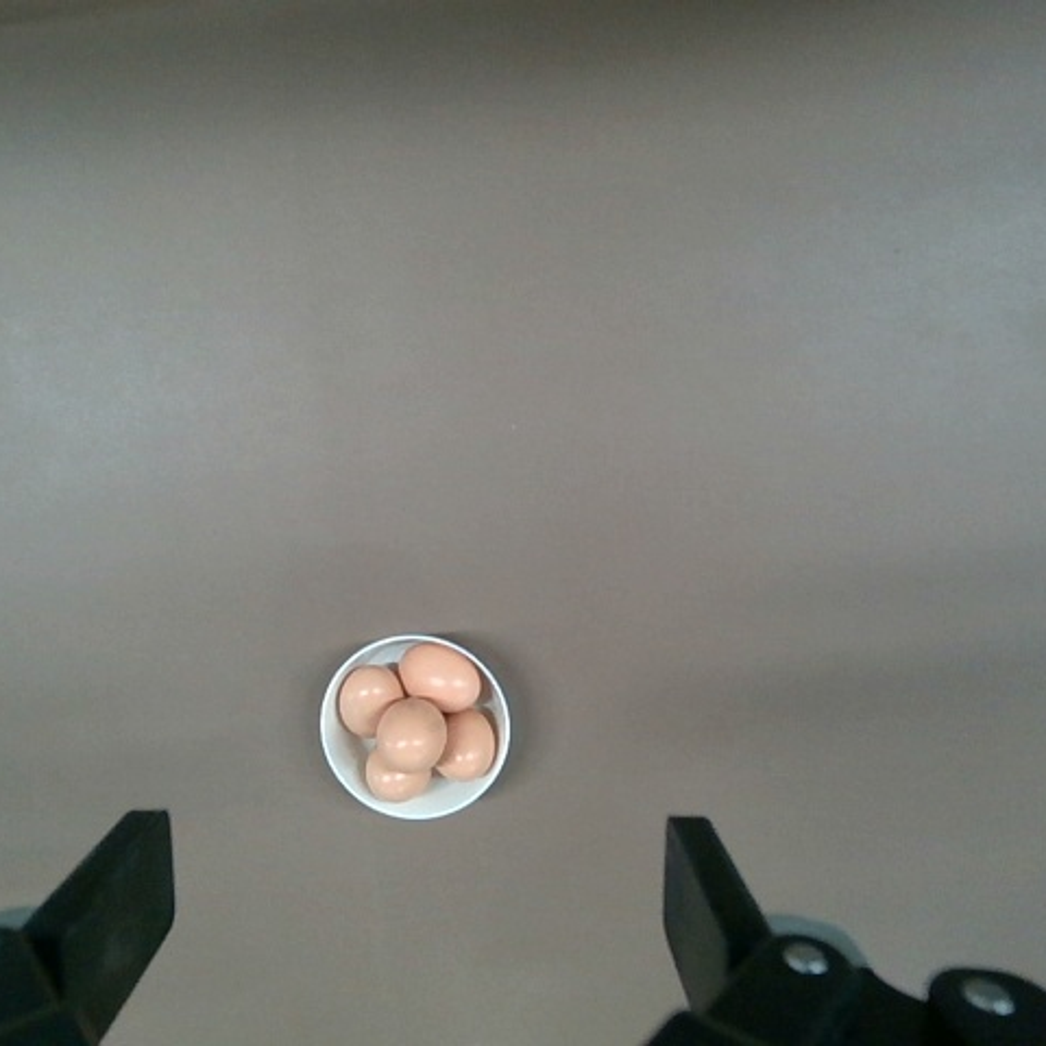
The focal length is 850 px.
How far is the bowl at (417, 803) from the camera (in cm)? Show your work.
Real span ~ 12.3 cm
Opposite edges: (319, 727), (511, 727)
Span in the image = 511 - 319 = 192 px
Distance = focal length * real span / span in the image = 850 * 12.3 / 192 = 54.5 cm
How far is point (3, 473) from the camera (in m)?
0.57
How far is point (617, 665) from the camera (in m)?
0.57
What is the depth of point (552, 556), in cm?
56.2
